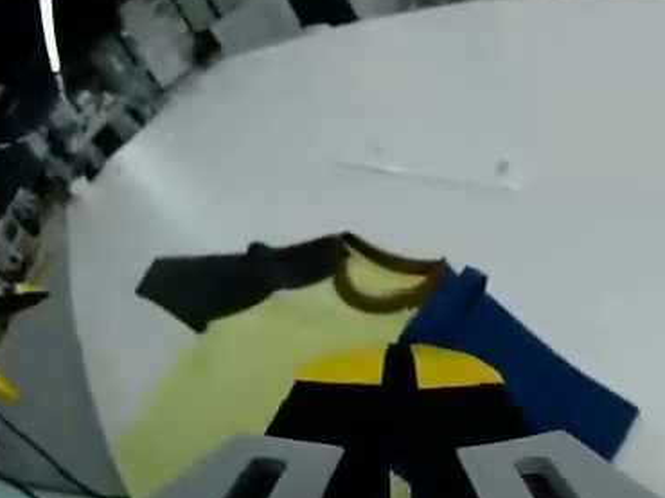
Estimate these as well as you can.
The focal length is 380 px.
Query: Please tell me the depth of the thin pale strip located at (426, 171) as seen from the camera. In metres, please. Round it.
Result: approx. 0.46 m
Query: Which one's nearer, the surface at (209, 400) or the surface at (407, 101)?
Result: the surface at (209, 400)
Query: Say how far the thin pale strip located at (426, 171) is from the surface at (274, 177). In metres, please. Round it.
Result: approx. 0.30 m
